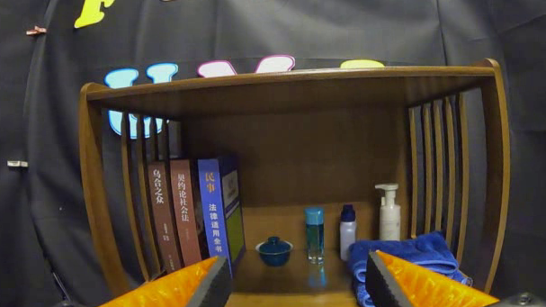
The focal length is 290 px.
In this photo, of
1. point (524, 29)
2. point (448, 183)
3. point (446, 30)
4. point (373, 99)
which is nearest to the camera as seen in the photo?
point (448, 183)

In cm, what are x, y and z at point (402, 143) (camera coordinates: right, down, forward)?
(30.5, -2.4, 65.0)

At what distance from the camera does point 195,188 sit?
52.2 cm

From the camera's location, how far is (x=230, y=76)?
1.053 ft

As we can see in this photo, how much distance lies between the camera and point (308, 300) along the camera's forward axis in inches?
16.96

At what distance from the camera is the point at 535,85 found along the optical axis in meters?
0.629

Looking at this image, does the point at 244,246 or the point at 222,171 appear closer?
the point at 222,171

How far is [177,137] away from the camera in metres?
0.685

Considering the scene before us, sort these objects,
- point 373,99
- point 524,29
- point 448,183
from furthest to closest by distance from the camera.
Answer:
point 524,29, point 373,99, point 448,183

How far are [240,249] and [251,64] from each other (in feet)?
2.437

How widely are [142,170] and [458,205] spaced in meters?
0.561

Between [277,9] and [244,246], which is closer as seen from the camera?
[244,246]

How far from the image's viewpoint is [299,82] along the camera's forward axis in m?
0.322

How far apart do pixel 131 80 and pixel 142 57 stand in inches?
4.60

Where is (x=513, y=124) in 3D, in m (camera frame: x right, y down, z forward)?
(0.814, -0.097, 0.755)

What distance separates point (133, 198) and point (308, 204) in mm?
386

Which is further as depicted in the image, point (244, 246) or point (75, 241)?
point (75, 241)

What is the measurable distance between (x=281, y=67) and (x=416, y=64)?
52.6 cm

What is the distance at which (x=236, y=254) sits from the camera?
0.575 m

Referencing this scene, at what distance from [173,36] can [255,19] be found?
34.2cm

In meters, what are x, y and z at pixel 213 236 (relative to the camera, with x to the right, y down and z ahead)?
(-0.111, 0.176, 0.521)

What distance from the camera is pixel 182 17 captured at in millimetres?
1053

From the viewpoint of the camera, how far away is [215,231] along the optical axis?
52.0 cm
